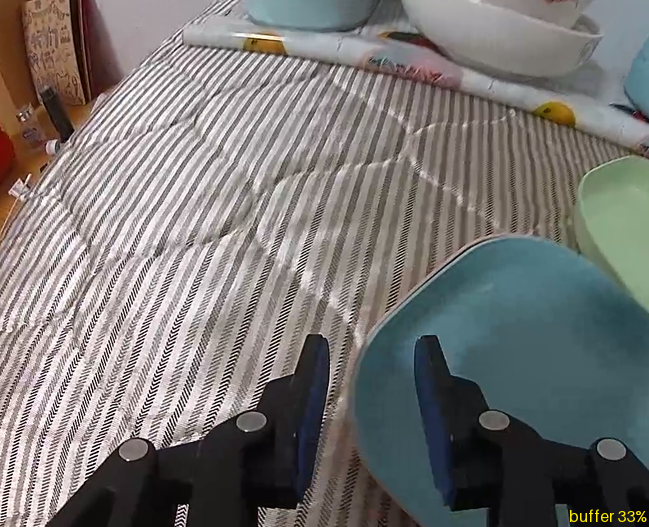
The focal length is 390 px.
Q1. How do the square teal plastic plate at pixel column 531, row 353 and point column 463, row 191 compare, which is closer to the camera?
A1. I'd say the square teal plastic plate at pixel column 531, row 353.

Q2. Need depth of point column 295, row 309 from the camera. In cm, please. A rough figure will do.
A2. About 18 cm from the camera.

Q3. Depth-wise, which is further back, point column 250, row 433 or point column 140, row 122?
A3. Point column 140, row 122, by depth.

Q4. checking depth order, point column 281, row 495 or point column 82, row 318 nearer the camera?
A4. Point column 281, row 495 sits closer.

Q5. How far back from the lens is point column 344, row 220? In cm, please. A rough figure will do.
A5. Depth: 21 cm.

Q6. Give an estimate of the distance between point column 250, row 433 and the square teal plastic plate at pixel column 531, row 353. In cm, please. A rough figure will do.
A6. 14 cm

